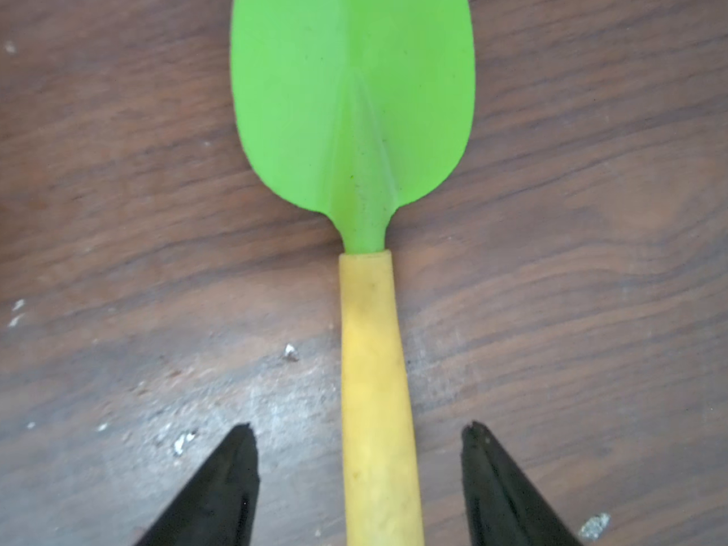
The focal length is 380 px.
Fingertips to the green trowel, what's the distance? Answer in cm. Tell me briefly.

10.7 centimeters, roughly.

